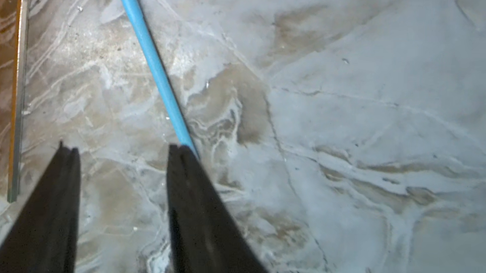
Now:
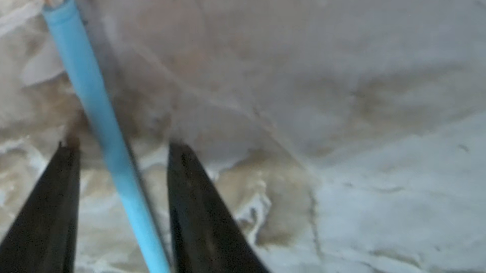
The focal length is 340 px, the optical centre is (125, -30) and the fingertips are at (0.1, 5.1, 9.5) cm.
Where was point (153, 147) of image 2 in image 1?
[170, 63]
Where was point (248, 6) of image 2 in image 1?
out of view
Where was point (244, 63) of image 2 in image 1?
[213, 6]
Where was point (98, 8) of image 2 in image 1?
out of view
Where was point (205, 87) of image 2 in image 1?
[194, 22]
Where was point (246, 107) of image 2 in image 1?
[217, 34]
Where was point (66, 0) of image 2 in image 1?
out of view
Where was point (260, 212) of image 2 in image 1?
[236, 113]
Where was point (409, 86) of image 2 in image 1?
[302, 18]
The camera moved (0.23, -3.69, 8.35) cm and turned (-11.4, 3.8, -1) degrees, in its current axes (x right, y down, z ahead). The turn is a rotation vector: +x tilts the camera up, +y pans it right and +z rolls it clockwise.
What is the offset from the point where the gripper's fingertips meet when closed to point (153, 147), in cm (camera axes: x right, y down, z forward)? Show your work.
Match in image 1: (170, 63)
Lens distortion: small
Corrected for the turn = (170, 63) rotated by (11.4, -3.8, 1) degrees = (145, -7)
Parallax in y = -7 - 147 = -154 px
Pixels from centre = -7 - (-30) = 23 px
Depth = (focal length × move down - pixels from centre × move ahead) / parallax = (340 × (-3.69) - 23 × 8.35) / (-154) = (-1254.6 - 192.05) / (-154) = -1446.65 / (-154) = 9.4 cm
Right of the camera ≈ 0.8 cm
Down from the camera ≈ 4.6 cm
From the fingertips = (right, down, depth) - fingertips = (0.8, 4.6, 9.4) - (0.1, 5.1, 9.5) = (0.7, -0.5, -0.1) cm
Would closing now pinch that exact spot? yes
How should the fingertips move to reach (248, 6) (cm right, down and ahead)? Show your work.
Match in image 1: out of view, so can't triangulate
Depth ≈ 7.6 cm
Right of the camera = (x - centre x) × depth / focal length = (248 - 125) × 7.6 / 340 = 2.7 cm
Down from the camera = (y - centre y) × depth / focal length = (6 - (-30)) × 7.6 / 340 = 0.8 cm
From the fingertips = (right, down, depth) - fingertips = (2.7, 0.8, 7.6) - (0.1, 5.1, 9.5) = (2.6, -4.3, -1.9) cm
Would closing now pinch that exact spot? no
